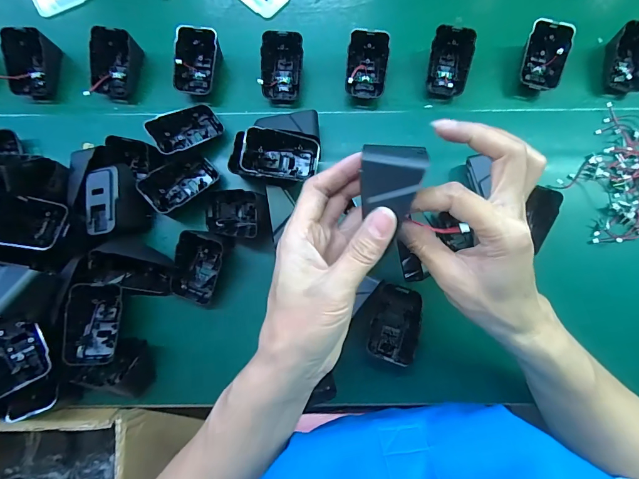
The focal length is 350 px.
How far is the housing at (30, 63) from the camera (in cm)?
39.2
